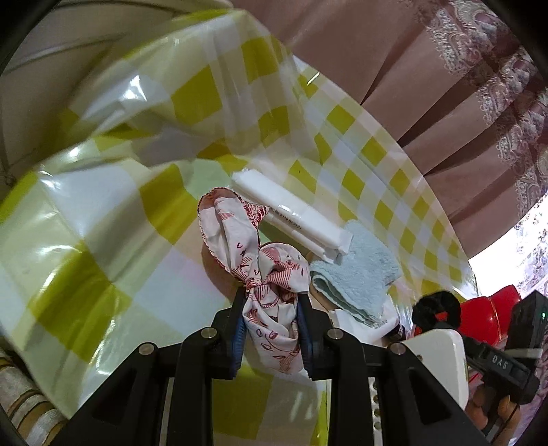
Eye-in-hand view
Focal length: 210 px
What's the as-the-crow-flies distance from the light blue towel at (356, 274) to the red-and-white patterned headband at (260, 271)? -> About 0.127 m, straight-line.
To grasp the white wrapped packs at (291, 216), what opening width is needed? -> Somewhere near 0.035 m.
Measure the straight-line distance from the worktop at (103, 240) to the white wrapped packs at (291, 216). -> roughly 0.153 m
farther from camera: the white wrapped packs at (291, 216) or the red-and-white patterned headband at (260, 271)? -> Probably the white wrapped packs.
